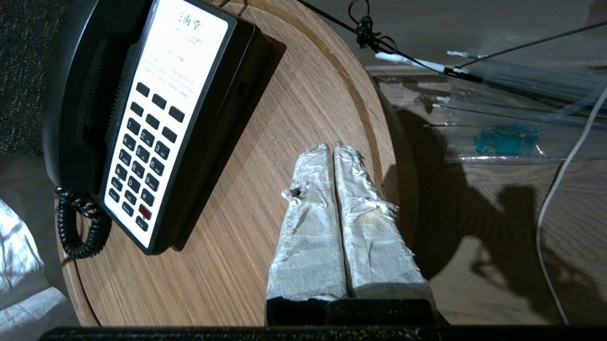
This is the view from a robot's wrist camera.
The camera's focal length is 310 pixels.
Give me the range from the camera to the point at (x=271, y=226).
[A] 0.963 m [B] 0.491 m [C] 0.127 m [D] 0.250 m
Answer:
D
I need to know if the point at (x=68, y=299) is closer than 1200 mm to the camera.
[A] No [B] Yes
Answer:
B
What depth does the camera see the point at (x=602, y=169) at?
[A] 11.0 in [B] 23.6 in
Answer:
B
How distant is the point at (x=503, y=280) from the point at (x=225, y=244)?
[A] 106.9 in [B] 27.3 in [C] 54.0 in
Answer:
B
